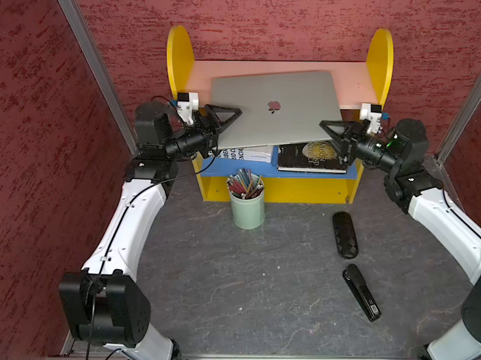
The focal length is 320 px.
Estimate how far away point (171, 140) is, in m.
0.636
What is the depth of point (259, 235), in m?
1.008
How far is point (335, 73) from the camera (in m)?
0.841
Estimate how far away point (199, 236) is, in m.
1.006
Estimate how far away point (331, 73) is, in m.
0.831
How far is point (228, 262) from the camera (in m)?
0.953
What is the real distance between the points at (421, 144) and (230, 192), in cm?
53.2
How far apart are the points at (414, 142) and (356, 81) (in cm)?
33.6
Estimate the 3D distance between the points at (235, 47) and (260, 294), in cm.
71.9
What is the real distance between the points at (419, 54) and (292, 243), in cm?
69.3
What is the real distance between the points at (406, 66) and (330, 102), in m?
0.381
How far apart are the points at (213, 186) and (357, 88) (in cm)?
58.2
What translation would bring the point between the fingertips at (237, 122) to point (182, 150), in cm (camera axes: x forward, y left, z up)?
-8.0, 10.2, -7.4
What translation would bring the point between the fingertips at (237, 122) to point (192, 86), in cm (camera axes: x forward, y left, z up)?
9.7, 12.8, 11.1
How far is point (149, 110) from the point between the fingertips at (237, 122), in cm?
20.6
